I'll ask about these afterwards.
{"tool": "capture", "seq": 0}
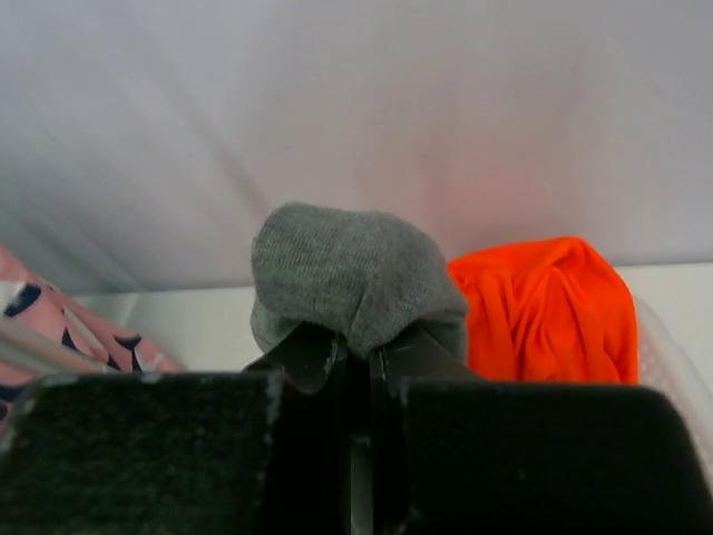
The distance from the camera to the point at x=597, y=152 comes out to 35 centimeters.
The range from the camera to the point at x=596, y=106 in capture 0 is 32 centimeters.
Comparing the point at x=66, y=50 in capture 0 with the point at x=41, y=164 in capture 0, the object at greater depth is the point at x=41, y=164 in capture 0.
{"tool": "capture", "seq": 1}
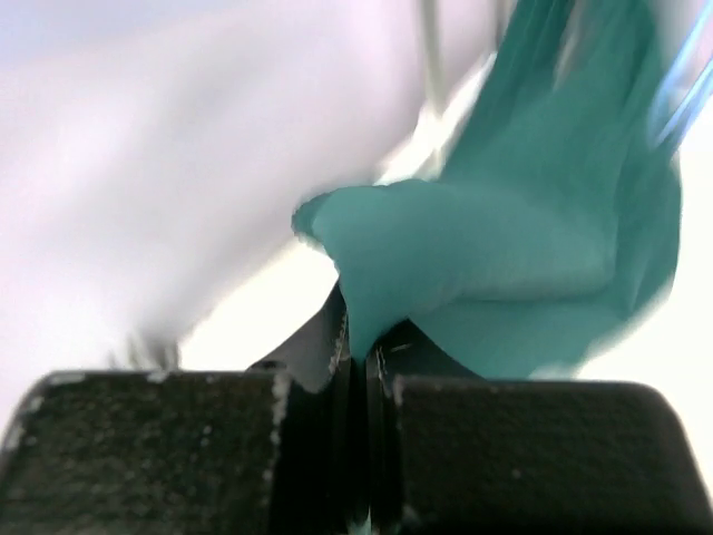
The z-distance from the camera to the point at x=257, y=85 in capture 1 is 47 centimeters.
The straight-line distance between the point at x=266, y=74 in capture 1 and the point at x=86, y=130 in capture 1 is 19 centimeters.
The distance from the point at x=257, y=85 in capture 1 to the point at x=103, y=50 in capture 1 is 15 centimeters.
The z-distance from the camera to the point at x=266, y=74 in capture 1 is 47 centimeters.
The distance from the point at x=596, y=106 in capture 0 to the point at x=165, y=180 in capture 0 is 38 centimeters.
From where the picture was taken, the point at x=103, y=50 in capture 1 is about 36 centimeters away.
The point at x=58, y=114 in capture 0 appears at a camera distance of 38 centimeters.
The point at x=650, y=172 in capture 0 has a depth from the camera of 36 centimeters.
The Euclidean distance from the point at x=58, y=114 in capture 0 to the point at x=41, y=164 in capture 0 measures 8 centimeters.
